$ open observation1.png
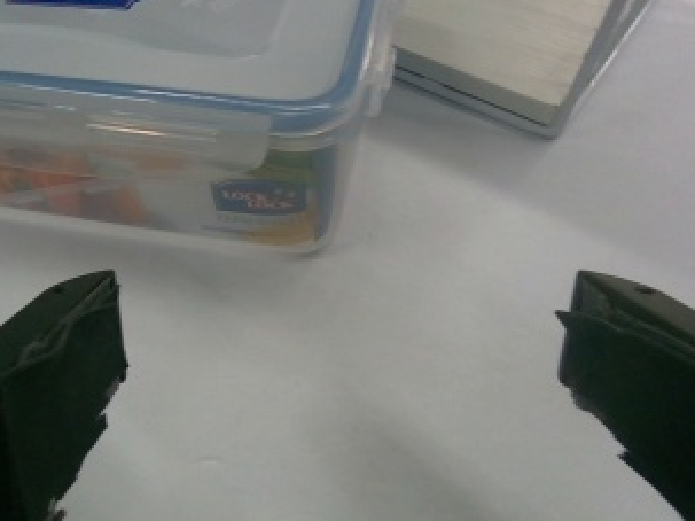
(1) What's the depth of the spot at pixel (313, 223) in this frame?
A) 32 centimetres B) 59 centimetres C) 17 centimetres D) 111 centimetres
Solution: C)
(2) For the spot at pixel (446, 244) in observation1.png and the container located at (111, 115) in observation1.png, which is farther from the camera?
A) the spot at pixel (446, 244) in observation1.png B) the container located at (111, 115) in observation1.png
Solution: A)
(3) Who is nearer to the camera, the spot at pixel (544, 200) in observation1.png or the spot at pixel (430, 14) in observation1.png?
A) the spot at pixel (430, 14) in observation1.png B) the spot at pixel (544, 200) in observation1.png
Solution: B)
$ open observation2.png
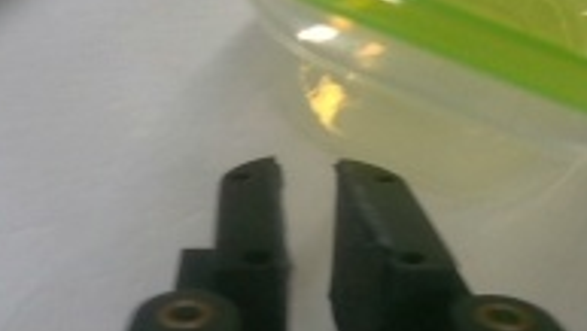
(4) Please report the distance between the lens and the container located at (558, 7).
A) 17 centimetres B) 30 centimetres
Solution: A)
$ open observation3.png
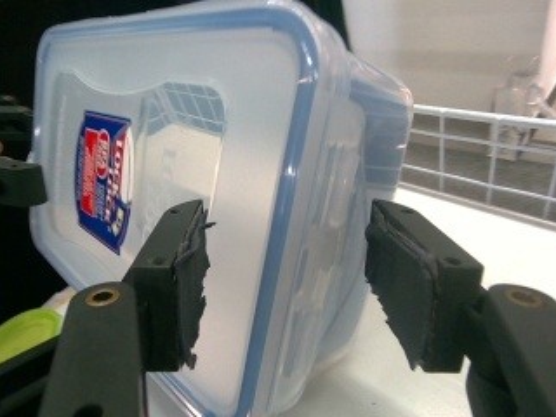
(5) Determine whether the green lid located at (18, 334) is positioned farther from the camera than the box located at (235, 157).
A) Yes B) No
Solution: A)
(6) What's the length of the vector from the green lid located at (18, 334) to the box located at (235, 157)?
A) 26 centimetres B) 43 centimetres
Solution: B)
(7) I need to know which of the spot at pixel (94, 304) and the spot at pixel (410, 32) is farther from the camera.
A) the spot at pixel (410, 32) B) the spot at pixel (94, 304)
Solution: A)
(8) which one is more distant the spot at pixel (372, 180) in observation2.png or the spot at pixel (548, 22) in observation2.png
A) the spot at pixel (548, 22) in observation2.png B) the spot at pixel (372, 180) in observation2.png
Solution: A)
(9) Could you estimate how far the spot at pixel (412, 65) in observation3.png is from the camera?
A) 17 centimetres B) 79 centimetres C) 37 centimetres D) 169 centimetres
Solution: D)
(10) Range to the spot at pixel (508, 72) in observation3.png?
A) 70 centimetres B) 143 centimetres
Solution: B)
